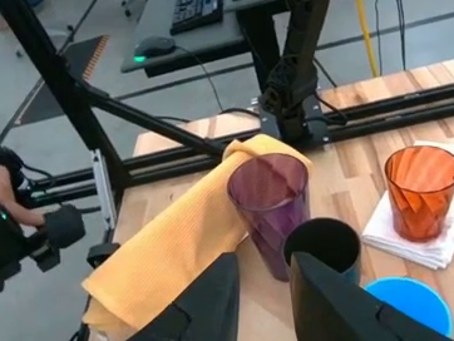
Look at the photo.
**Question:** If the gripper moved left, as seen from its wrist camera, would that carry it toward the black cup seen at column 325, row 237?
**Answer:** no

**Question:** In the picture, is moving to the black cup seen at column 325, row 237 from the centre a move towards or away from the right edge?
**Answer:** towards

